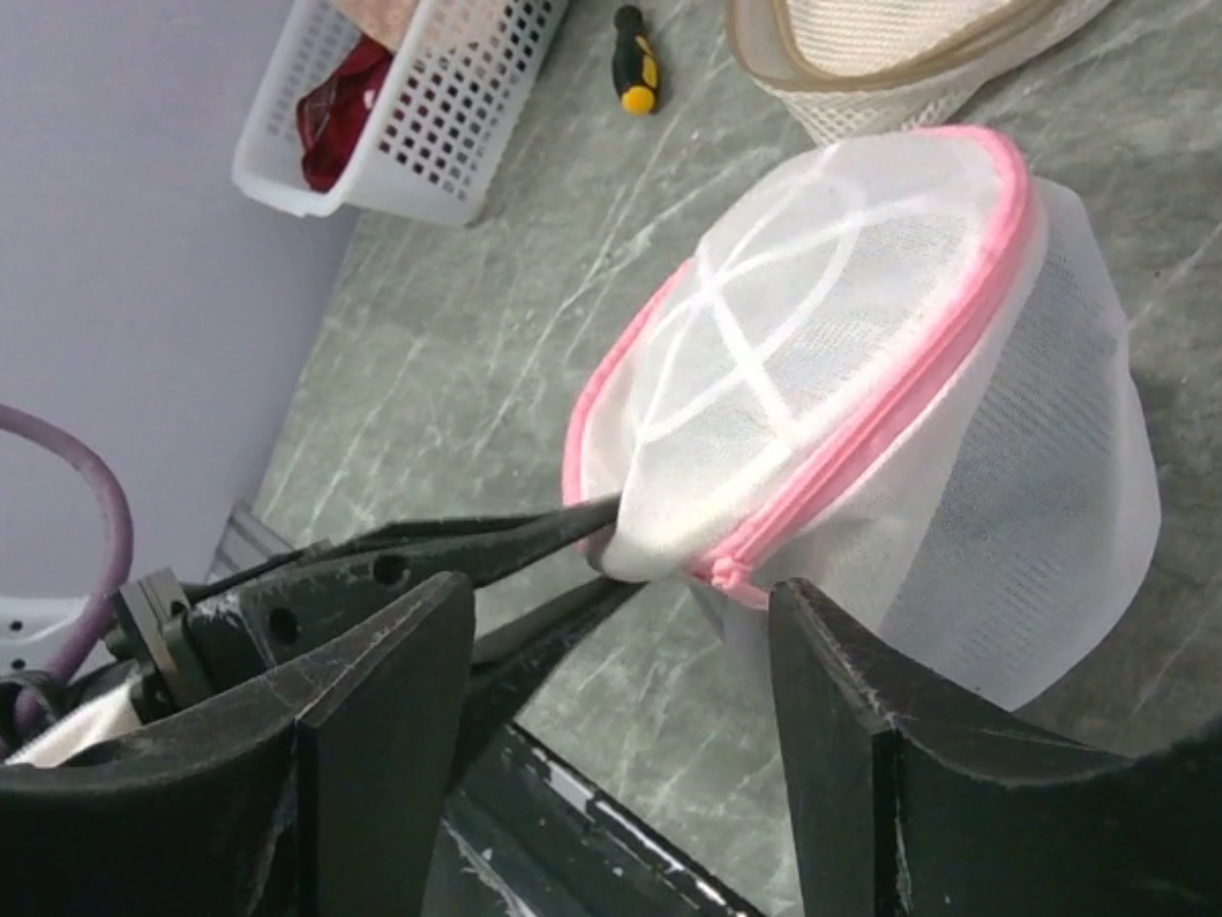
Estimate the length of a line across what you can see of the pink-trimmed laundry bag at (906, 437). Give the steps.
True size ~ 15.4 cm
Edges: (686, 261), (1123, 610)
Size in pixels = sqrt((1123 - 686)**2 + (610 - 261)**2) = 559 px
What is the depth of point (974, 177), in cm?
19.3
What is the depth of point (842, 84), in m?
0.349
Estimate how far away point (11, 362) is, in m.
0.649
